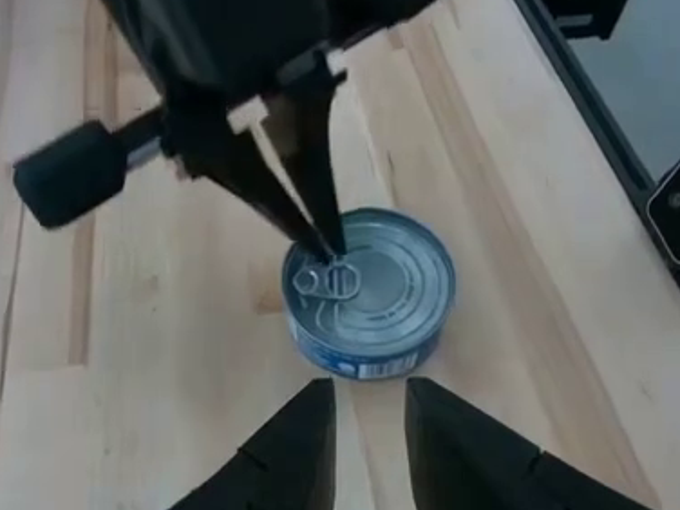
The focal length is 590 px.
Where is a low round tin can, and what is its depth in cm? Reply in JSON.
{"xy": [369, 301], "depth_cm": 28.4}
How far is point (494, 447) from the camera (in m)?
0.076
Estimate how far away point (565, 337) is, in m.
0.302
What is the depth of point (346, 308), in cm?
28.2
